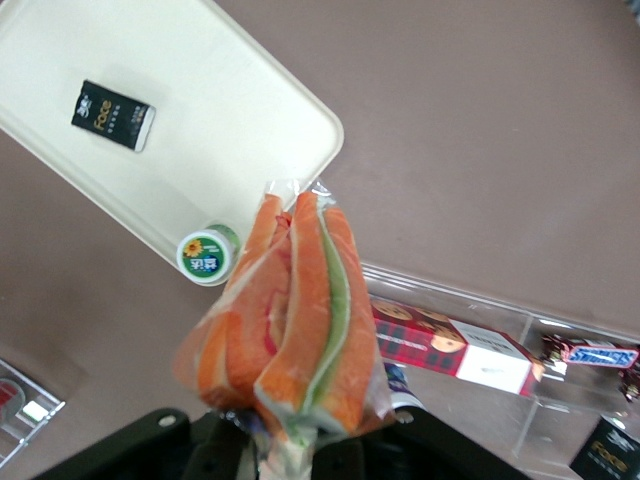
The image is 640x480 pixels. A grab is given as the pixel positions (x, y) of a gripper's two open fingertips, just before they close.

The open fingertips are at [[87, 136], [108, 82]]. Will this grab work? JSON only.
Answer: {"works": true}

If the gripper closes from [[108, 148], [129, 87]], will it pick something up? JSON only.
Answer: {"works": true}

